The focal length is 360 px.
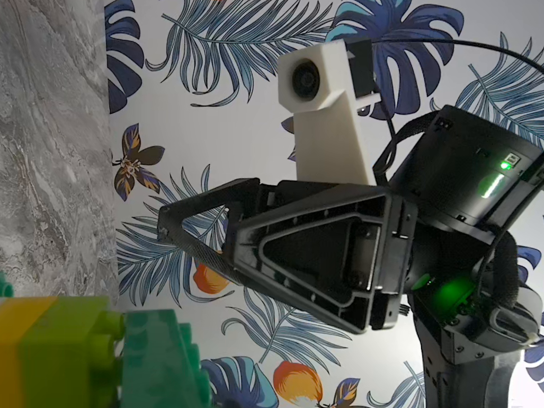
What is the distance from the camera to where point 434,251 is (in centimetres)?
29.6

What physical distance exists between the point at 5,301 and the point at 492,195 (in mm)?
287

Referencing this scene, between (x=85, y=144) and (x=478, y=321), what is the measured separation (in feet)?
1.40

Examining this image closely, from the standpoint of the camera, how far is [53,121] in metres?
0.32

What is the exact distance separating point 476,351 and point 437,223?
0.347 ft

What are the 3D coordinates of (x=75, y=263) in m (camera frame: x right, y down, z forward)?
(-0.224, 0.063, 0.363)

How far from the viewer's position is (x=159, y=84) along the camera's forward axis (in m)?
0.63

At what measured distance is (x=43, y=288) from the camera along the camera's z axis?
0.28m

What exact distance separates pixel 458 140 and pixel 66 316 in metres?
0.26

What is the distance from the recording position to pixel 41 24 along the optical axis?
0.30 meters

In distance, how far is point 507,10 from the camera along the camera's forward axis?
2.568 feet

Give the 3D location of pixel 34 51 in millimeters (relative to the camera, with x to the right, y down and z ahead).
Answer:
(-212, -131, 283)

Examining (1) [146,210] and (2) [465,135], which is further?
(1) [146,210]

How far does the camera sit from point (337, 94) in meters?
0.22

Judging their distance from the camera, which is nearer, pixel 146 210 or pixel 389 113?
pixel 146 210

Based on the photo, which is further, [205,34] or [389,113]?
[389,113]

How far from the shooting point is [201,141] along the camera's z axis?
65.4cm
